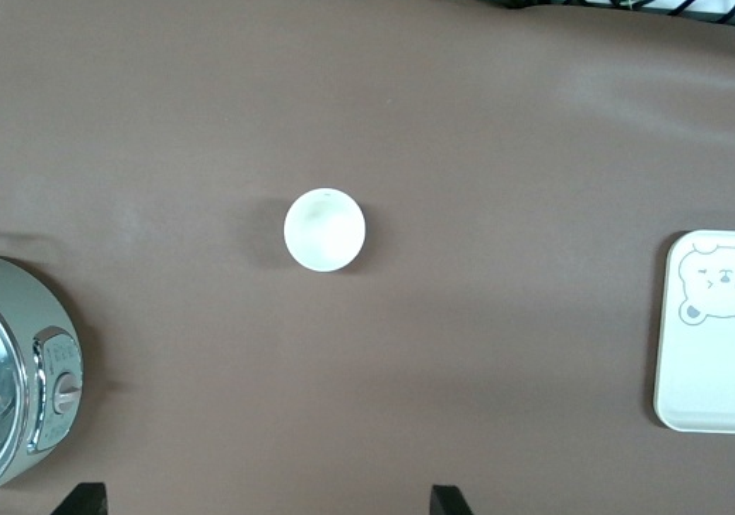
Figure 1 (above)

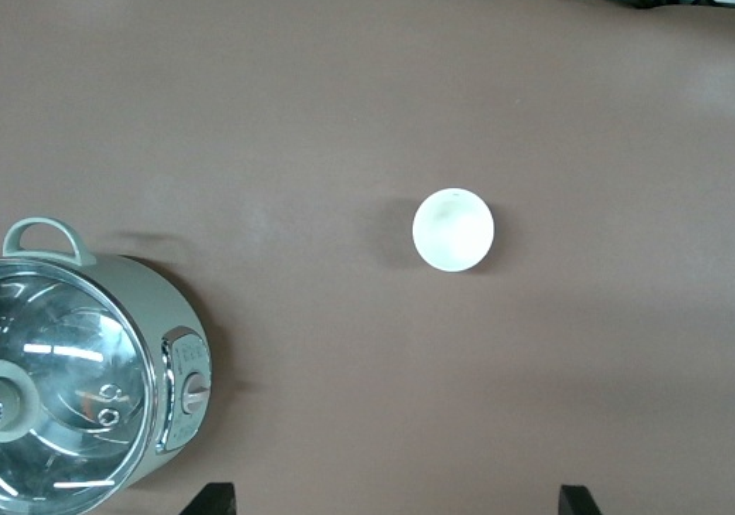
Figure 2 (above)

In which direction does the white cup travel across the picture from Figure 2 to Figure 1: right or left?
left

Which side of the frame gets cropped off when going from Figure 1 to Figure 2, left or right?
right

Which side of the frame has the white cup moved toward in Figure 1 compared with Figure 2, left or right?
left

